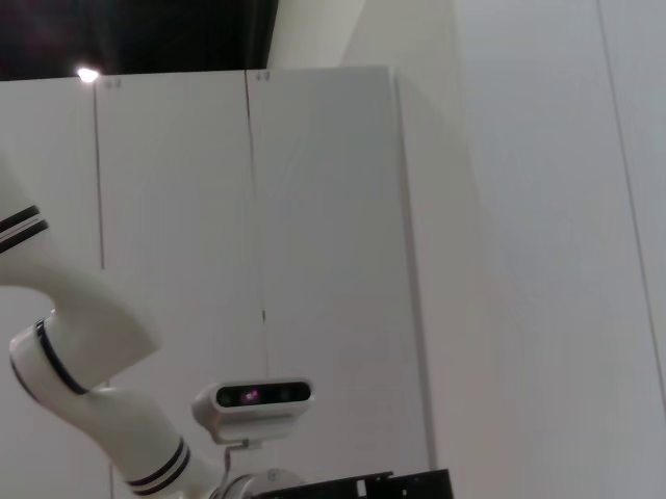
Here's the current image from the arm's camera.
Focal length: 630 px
Camera-wise, the spot at pixel (349, 180) or the spot at pixel (563, 76), which is closer?
(A) the spot at pixel (563, 76)
(B) the spot at pixel (349, 180)
=> A
Camera-wise, the spot at pixel (487, 171) or the spot at pixel (339, 183), which is closer?
(A) the spot at pixel (487, 171)
(B) the spot at pixel (339, 183)
=> A
Camera-wise, the spot at pixel (381, 186) or the spot at pixel (119, 36), which is closer?
(A) the spot at pixel (381, 186)
(B) the spot at pixel (119, 36)
=> A
How far are the spot at pixel (349, 180) and the spot at pixel (487, 171) from each other?
(A) 0.57 m
(B) 0.29 m
=> A
In this picture, how far from the camera is the spot at pixel (644, 135)?
(A) 0.73 m
(B) 0.33 m
=> A
